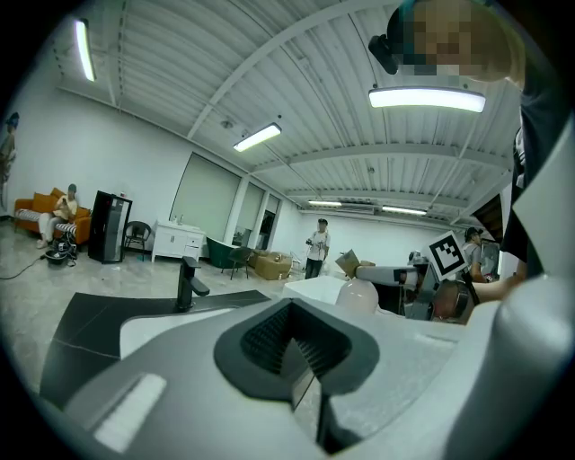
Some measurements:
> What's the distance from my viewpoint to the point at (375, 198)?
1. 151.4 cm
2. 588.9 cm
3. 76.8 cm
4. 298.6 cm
4.
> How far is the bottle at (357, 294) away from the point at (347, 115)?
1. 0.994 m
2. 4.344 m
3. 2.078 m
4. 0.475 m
3.
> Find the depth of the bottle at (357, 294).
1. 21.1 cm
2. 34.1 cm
1.
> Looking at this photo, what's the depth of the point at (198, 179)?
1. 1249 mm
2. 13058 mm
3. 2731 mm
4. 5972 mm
3.
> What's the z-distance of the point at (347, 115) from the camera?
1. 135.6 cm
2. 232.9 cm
1.
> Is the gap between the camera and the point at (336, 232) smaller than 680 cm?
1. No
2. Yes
2.
